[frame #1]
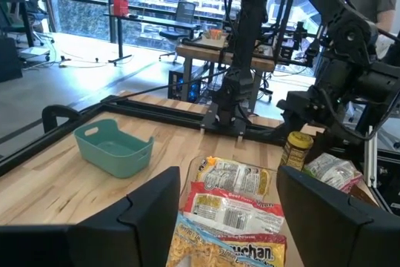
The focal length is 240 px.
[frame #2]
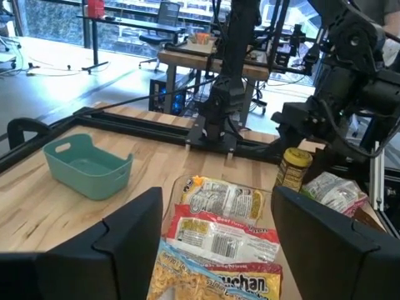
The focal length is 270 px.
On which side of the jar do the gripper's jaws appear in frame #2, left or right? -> left
